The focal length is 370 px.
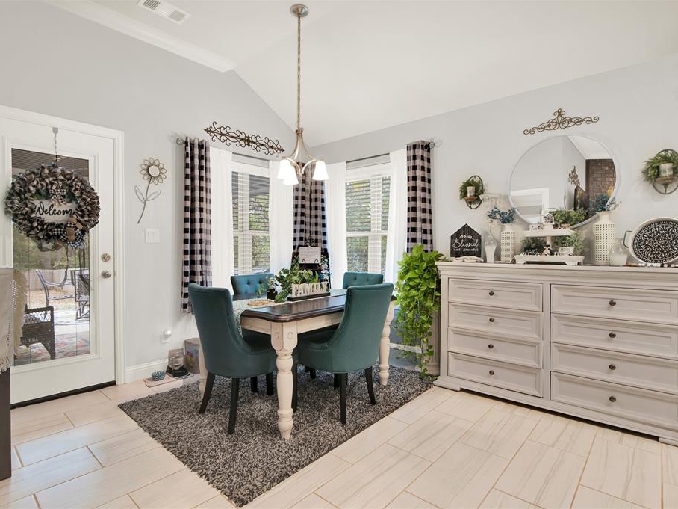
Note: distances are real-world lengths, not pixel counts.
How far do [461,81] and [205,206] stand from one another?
8.64ft

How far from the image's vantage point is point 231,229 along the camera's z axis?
3.93 metres

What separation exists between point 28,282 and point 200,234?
1353 mm

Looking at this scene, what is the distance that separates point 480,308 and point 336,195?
2.24m

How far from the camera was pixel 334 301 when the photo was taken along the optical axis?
9.12ft

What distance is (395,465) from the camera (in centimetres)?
206

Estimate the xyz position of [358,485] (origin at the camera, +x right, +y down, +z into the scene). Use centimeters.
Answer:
(10, 118, 188)

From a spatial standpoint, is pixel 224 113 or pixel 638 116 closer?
pixel 638 116

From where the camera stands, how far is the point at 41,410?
2.65 meters

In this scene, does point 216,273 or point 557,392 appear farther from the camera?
point 216,273

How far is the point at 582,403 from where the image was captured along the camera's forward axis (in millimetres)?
2584

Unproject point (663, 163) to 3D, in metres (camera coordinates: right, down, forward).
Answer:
(2.19, -0.62, 2.52)

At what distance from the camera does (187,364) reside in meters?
3.51

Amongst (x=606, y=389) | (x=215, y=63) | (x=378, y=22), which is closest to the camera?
(x=606, y=389)

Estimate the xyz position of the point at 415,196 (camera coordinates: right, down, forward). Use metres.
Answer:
(0.76, -0.58, 3.69)

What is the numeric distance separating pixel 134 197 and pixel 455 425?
3.18 m

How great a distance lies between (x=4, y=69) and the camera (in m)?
2.57

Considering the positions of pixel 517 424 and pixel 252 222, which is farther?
pixel 252 222

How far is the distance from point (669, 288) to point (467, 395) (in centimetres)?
156

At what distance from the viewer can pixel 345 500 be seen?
5.78ft

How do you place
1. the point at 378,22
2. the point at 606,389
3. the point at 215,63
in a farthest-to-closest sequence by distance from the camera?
1. the point at 215,63
2. the point at 378,22
3. the point at 606,389

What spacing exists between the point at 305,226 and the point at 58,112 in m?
2.61

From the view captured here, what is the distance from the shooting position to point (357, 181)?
4383mm
